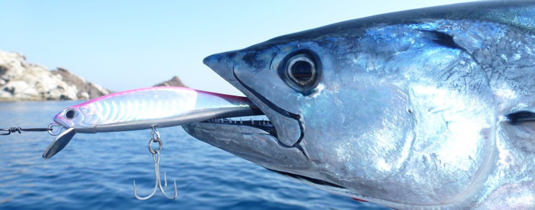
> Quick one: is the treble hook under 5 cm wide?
yep
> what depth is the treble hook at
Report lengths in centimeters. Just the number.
25.0
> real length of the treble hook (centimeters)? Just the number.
4.2
